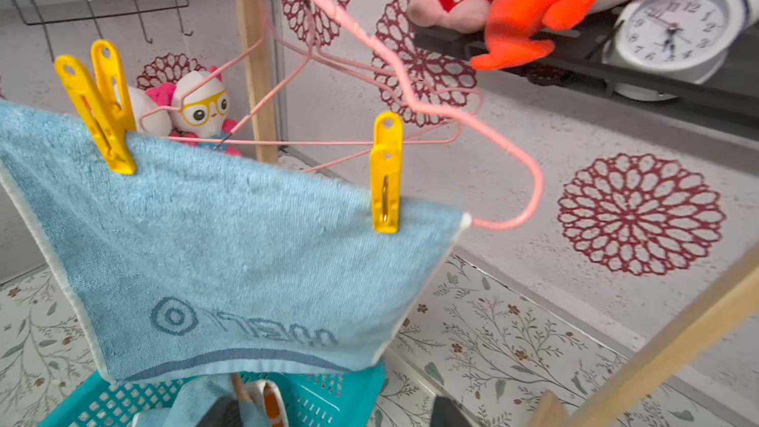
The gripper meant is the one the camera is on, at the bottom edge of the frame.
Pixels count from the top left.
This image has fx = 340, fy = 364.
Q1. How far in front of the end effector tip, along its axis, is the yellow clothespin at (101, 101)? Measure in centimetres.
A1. 10

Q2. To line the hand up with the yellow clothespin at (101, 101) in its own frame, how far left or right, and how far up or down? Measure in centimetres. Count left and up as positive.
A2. +11, +6

